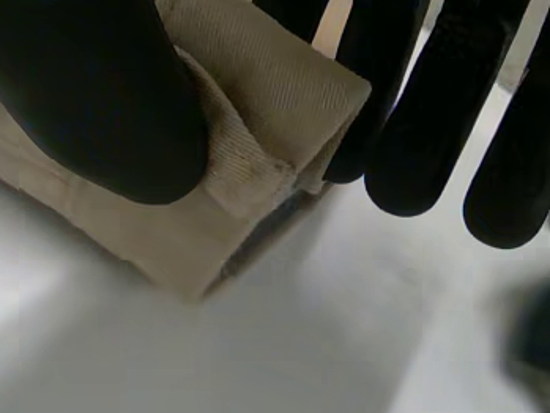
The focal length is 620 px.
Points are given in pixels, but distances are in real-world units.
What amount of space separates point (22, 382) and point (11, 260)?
35 mm

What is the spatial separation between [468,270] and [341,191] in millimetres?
66

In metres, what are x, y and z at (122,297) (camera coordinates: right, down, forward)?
(-0.041, 0.024, 0.168)

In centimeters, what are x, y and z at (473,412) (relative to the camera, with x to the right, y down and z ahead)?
(6.6, 6.8, 19.8)

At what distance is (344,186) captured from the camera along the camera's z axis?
264mm

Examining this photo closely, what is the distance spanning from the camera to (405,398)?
18.9 cm

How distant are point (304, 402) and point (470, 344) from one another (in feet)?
0.280

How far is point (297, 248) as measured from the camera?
0.717 feet

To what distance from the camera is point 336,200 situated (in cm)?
25.3

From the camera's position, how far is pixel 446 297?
0.793 ft

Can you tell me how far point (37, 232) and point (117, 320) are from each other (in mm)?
34

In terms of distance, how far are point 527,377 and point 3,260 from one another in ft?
0.601

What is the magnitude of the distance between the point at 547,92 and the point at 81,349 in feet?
0.390

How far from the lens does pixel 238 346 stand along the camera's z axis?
17.4cm

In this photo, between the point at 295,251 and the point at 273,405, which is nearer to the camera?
the point at 273,405

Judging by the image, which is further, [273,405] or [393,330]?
[393,330]

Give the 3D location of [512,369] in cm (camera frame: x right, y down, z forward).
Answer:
(8.9, 6.1, 22.6)

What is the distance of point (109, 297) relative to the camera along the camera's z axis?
0.166 m

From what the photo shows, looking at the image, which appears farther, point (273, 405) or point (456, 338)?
point (456, 338)

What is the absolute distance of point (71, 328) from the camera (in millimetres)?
154

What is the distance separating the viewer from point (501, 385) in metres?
0.216
